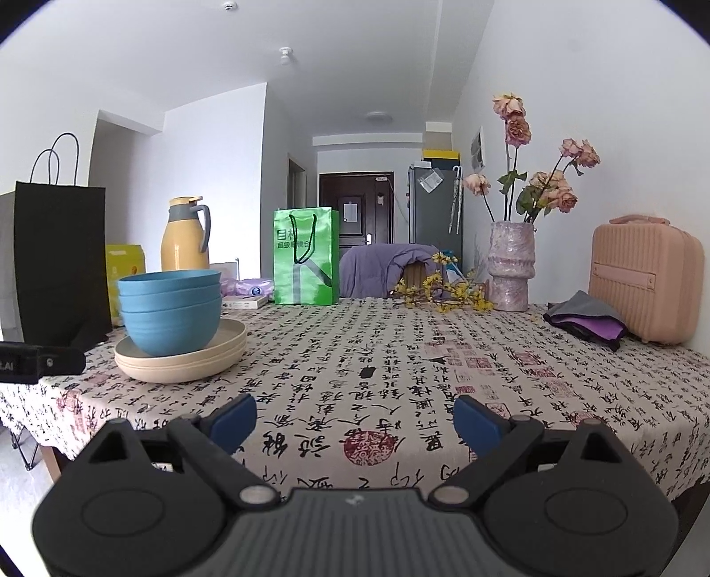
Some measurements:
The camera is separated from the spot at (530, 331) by 60.2 centimeters.
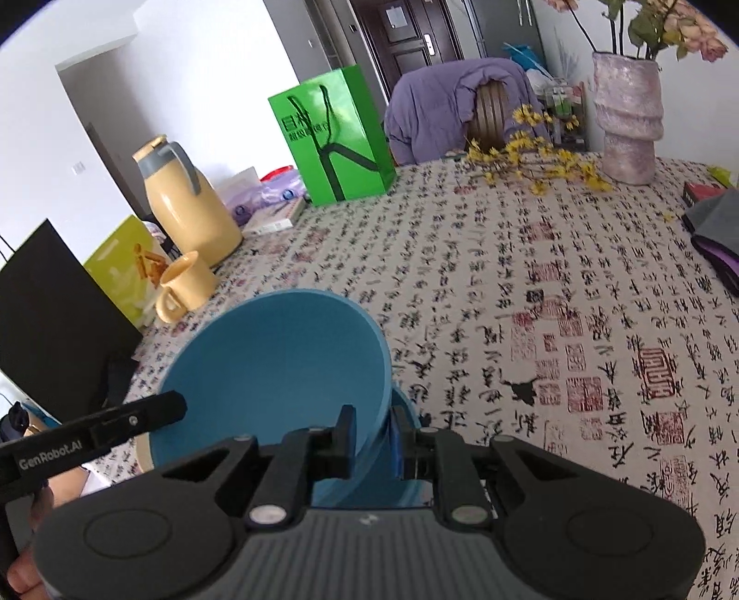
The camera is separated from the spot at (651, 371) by 24.7 centimeters.
